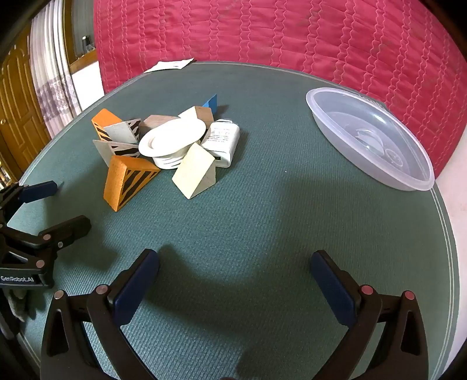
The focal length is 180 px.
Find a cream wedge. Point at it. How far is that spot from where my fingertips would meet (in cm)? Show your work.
Where the fingertips would meet: at (235, 247), depth ≈ 12.9 cm
Cream wedge: at (195, 171), depth ≈ 13.9 cm
Forward = object depth - fingertip depth = 13.9 - 12.9 = 1.0 cm
Right of the fingertips ≈ -3.1 cm
Down from the fingertips ≈ -5.7 cm
Total distance = sqrt(forward^2 + right^2 + down^2) = sqrt(1.0^2 + (-3.1)^2 + (-5.7)^2) = 6.6 cm
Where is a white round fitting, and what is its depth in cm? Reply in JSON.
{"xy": [172, 140], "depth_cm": 14.8}
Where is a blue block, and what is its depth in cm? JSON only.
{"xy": [211, 103], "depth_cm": 20.0}
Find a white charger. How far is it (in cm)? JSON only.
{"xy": [222, 140], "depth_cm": 15.4}
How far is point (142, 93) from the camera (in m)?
0.296
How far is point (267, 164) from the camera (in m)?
0.165
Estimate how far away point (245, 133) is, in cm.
19.4
